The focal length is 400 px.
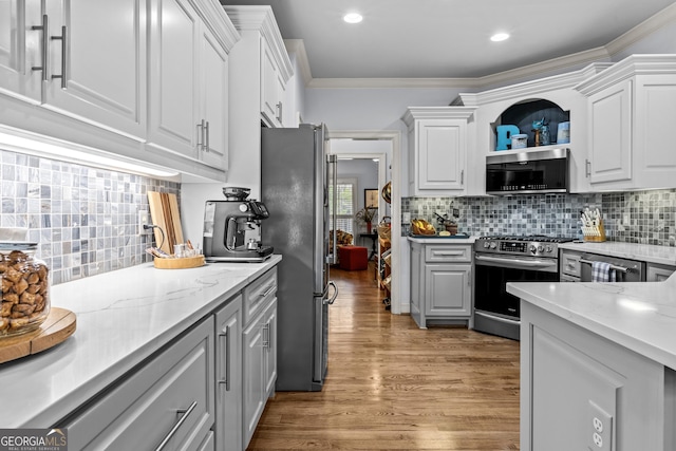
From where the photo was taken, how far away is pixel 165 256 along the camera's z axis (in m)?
2.00

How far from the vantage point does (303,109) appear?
15.1 ft

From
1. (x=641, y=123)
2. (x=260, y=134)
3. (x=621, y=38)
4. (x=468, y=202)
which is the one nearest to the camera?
(x=260, y=134)

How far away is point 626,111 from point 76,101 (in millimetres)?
3642

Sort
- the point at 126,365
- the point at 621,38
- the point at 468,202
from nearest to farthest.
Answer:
the point at 126,365 → the point at 621,38 → the point at 468,202

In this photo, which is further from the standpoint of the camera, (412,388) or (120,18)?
(412,388)

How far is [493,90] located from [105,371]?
14.1 ft

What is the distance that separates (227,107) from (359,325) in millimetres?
2657

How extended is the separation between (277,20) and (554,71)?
2.93 metres

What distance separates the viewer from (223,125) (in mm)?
2379

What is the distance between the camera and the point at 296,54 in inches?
150

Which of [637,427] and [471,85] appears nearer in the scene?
[637,427]

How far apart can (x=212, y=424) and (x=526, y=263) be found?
10.3 ft

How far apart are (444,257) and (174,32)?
3216mm

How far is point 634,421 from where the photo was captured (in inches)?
34.7

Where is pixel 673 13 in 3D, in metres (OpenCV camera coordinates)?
(2.60, -1.65, 3.09)

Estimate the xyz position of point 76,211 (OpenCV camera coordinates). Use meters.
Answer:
(-1.07, -0.06, 1.63)

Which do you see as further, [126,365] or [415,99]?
[415,99]

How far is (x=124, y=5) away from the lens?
4.36ft

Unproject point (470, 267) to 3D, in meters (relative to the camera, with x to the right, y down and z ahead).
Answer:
(1.36, 0.43, 4.08)

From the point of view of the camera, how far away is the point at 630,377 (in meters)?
0.90

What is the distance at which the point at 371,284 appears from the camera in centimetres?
676

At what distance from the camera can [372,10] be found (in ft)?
10.4
